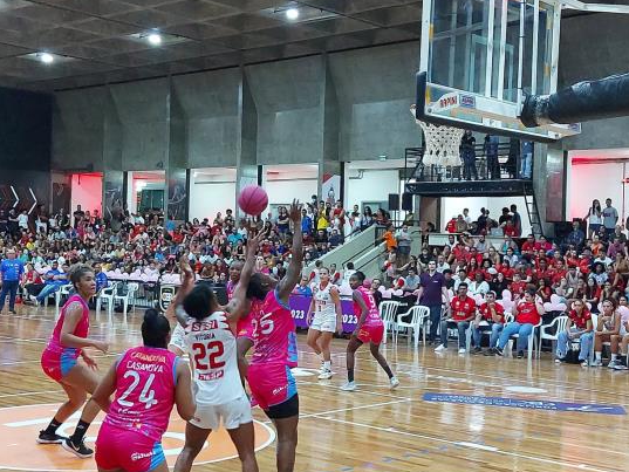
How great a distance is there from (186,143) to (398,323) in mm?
15587

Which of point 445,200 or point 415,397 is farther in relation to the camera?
point 445,200

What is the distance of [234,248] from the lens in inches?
995

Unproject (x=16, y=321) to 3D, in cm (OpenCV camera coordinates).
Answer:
(-676, 194, 1966)

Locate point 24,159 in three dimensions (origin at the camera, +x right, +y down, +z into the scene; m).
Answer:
(-11.61, -3.04, 34.58)

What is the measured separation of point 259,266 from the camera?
21.5 metres

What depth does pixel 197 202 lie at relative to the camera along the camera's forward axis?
36.1 m

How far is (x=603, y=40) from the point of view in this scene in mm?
21584

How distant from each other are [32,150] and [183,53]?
10796 mm

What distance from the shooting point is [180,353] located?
34.6 ft

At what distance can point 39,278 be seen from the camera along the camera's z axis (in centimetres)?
2457

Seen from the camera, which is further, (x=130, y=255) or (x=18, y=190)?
(x=18, y=190)

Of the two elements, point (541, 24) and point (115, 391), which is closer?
point (115, 391)

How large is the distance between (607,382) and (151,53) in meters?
18.3

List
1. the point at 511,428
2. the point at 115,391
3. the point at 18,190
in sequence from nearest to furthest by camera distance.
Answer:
the point at 115,391, the point at 511,428, the point at 18,190

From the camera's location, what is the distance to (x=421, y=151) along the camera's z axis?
2496 cm

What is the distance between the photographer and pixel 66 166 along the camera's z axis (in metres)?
35.0

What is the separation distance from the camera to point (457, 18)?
9424 mm

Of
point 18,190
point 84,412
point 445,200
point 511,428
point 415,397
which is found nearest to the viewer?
point 84,412

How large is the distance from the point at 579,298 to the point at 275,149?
14264mm

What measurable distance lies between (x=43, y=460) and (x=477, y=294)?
40.4ft

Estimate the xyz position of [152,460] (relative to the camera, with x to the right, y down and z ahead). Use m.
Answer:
(-0.80, 1.11, 4.33)

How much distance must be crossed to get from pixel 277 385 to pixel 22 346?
10706 mm
